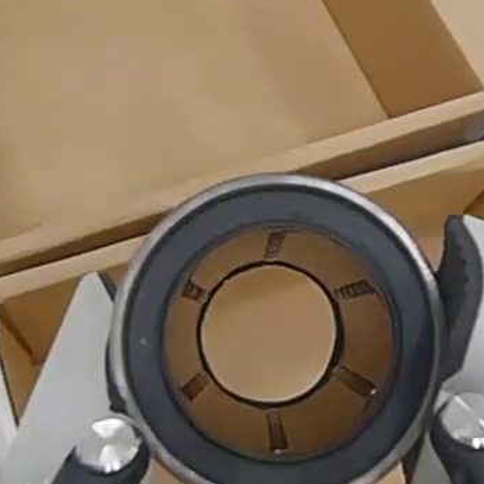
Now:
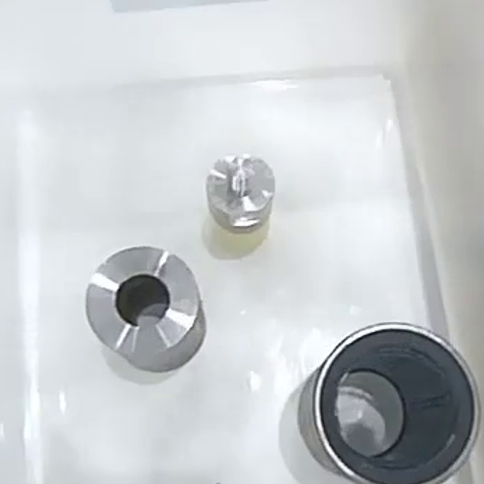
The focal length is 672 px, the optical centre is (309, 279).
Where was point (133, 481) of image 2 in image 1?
out of view
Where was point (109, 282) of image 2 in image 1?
out of view
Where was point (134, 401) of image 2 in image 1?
out of view
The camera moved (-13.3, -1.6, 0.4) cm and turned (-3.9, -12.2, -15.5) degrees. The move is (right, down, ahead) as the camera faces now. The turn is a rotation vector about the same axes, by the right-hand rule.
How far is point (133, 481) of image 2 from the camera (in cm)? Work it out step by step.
Same point in image 1: out of view, so can't triangulate
Depth by eye ≈ 26.0 cm
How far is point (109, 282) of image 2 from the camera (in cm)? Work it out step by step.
Same point in image 1: out of view, so can't triangulate
Depth by eye ≈ 22.6 cm
